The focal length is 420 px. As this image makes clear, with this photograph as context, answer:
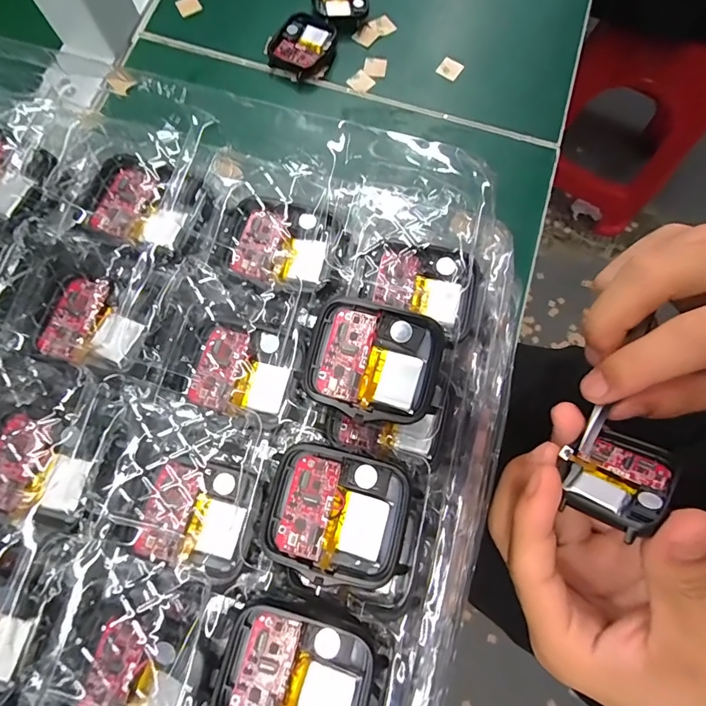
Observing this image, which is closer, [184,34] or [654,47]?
[184,34]

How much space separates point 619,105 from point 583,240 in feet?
1.231

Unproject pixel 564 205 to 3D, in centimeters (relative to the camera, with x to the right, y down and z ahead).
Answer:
(57.1, -39.8, 113.7)

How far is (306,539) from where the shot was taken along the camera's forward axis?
13.2 centimetres

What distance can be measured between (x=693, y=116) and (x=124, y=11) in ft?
3.136

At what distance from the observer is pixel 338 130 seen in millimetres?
155

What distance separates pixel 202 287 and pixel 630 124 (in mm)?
1455

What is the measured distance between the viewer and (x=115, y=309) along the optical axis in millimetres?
154

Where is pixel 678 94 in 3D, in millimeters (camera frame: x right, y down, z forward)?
(569, -452, 736)

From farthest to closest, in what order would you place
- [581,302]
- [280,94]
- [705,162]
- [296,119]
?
[705,162] → [581,302] → [280,94] → [296,119]

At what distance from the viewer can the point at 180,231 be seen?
161 mm

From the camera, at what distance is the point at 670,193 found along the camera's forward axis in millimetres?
1368

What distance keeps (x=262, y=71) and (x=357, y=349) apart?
24.7 cm

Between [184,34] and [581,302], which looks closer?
[184,34]

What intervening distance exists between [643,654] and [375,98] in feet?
1.065

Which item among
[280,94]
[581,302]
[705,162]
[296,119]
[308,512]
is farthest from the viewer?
[705,162]

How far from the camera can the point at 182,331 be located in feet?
0.508

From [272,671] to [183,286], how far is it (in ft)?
0.423

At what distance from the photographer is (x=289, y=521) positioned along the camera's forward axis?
0.133 meters

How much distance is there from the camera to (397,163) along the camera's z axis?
15.7 cm

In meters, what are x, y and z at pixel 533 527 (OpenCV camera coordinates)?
(0.068, 0.066, 0.160)

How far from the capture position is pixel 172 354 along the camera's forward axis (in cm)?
15.2

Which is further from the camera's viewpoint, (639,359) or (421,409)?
(639,359)
